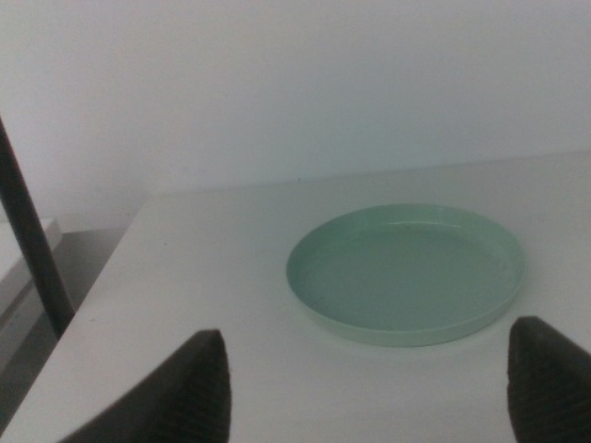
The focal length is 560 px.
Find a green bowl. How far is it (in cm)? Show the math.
Pixel: (406, 270)
Edges: (287, 275), (522, 275)
Size in pixels = 522 − 287 = 235 px
Actual size ≈ 18.6 cm
Depth = focal length × actual size / size in pixels = 560 × 18.6 / 235 = 44.3 cm
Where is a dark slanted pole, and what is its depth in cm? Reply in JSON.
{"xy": [8, 208], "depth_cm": 40.7}
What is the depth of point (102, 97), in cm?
60.5
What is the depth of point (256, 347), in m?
0.395
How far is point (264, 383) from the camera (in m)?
0.361
